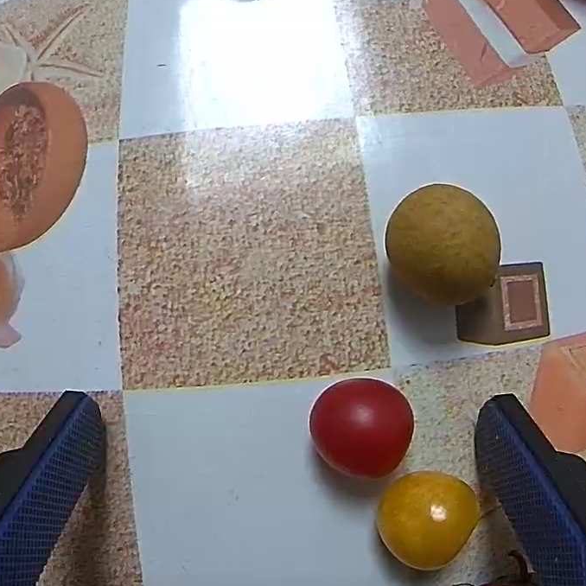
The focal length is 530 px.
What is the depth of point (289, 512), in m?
0.112
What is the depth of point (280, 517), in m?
0.112
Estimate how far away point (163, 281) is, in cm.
12.7
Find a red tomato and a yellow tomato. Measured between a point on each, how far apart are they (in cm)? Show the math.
Red tomato: at (359, 420), depth ≈ 10.2 cm
Yellow tomato: at (427, 510), depth ≈ 9.6 cm
Offset across the image ≈ 2.3 cm
Depth offset = 10.2 - 9.6 = 0.6 cm
Distance = sqrt(offset across the image^2 + depth offset^2) = sqrt(2.3^2 + 0.6^2) = 2.4 cm
